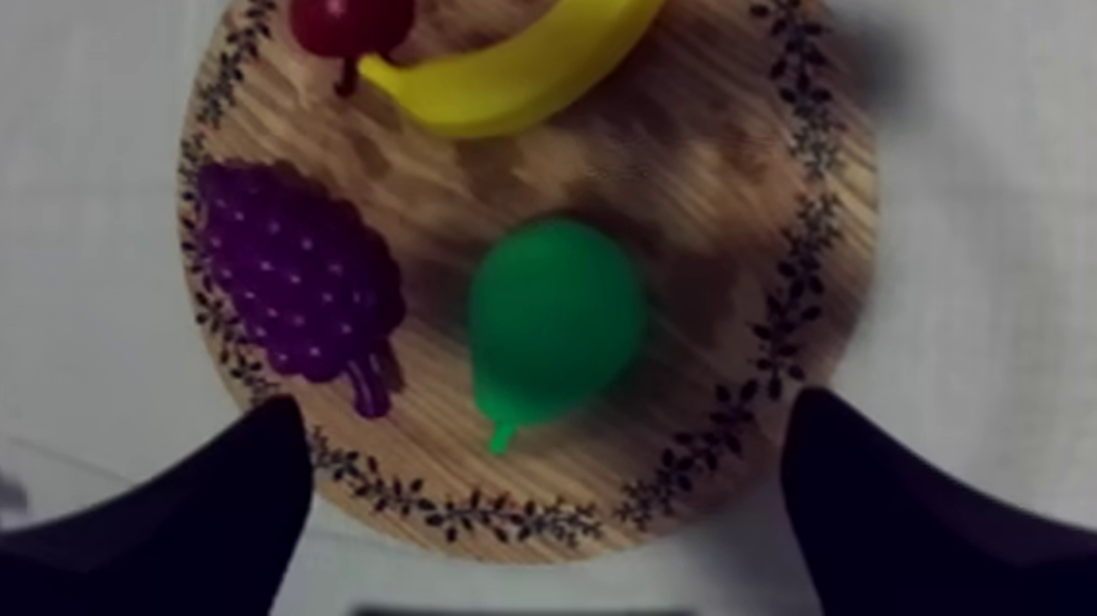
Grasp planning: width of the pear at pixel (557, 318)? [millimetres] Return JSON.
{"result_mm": 64}
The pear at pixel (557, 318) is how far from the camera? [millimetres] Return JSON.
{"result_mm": 244}
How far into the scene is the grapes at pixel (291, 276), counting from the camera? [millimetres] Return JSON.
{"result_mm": 269}
